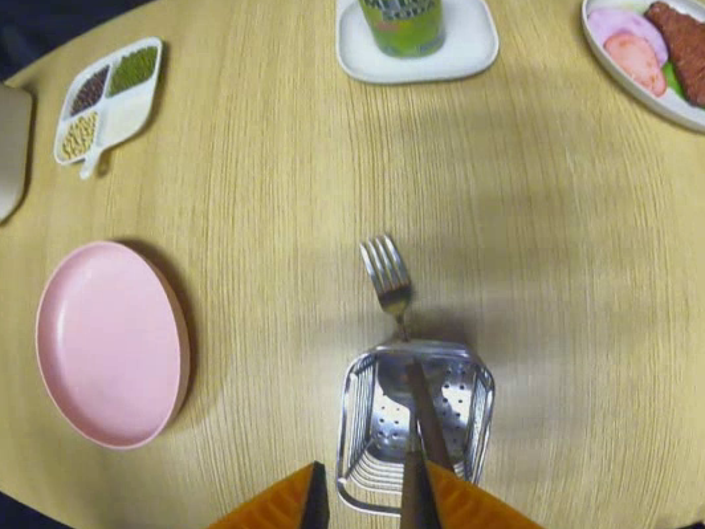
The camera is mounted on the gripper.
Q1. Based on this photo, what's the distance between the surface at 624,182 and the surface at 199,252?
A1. 346 mm

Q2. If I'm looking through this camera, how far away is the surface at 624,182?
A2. 269 mm

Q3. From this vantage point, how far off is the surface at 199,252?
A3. 358 mm

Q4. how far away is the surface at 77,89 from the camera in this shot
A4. 434 mm

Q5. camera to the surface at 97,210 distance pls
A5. 400 mm

